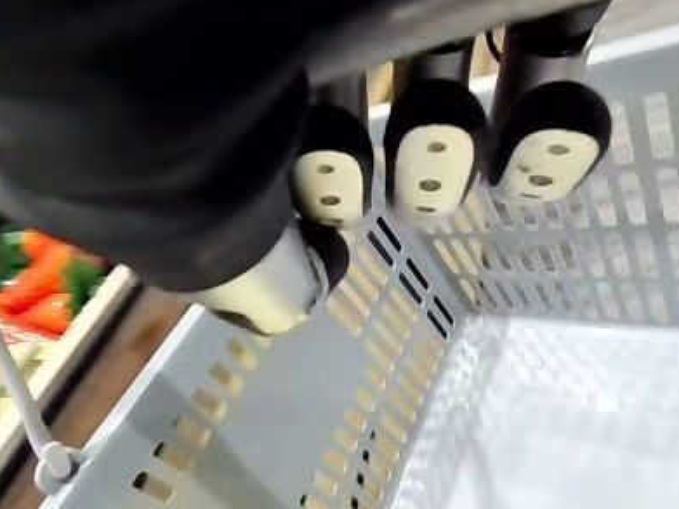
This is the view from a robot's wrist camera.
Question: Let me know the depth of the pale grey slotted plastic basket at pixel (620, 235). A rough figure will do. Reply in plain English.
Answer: Roughly 28 centimetres from the viewpoint.

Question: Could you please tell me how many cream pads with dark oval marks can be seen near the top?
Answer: Three pads.

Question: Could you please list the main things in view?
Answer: There is a grey slotted plastic basket, a black gripper hand with cream fingertips, and some red and green produce on the left.

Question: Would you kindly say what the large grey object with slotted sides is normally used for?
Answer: It is normally used for holding and carrying items, such as shopping.

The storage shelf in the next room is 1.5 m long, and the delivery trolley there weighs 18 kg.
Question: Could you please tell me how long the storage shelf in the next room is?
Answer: The storage shelf in the next room is 1.5 m long.

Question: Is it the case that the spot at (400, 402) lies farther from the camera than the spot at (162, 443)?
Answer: Yes.

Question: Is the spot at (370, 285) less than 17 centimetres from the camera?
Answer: No.

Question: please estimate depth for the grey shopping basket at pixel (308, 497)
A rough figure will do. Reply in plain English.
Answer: Somewhere near 29 centimetres.

